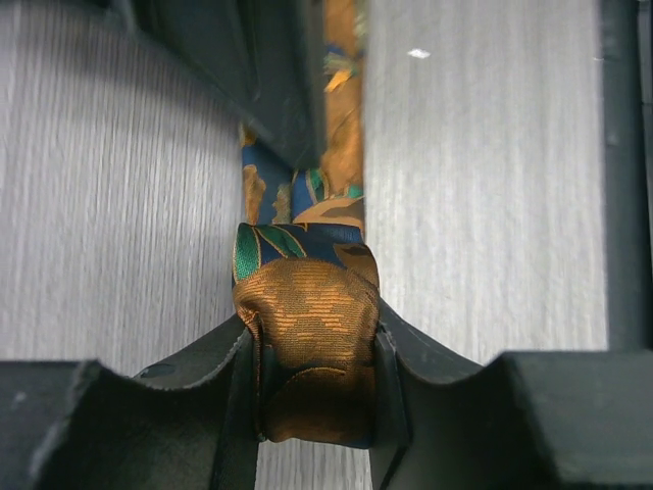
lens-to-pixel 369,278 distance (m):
0.111
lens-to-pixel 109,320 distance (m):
0.172
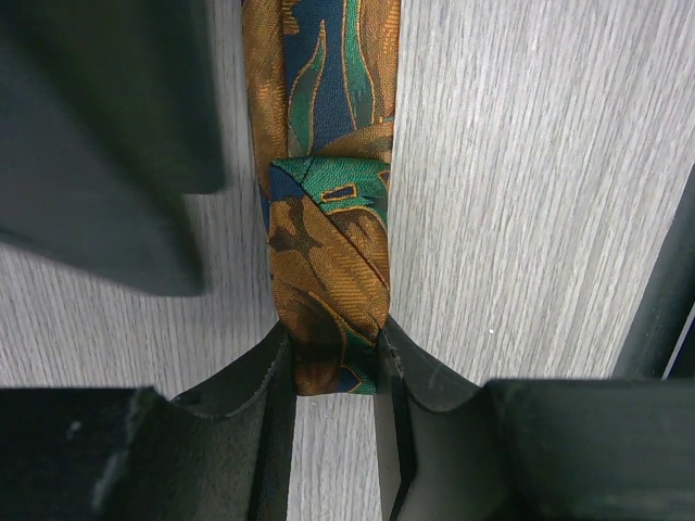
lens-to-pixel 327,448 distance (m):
0.180
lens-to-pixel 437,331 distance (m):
0.161
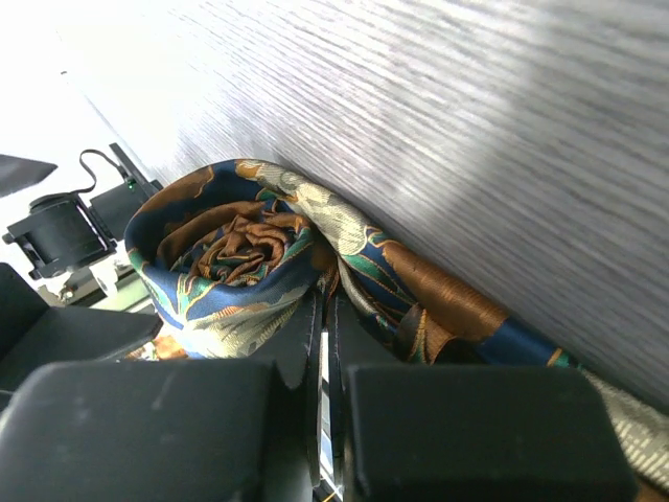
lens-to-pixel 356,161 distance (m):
0.107
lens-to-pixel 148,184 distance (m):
0.490
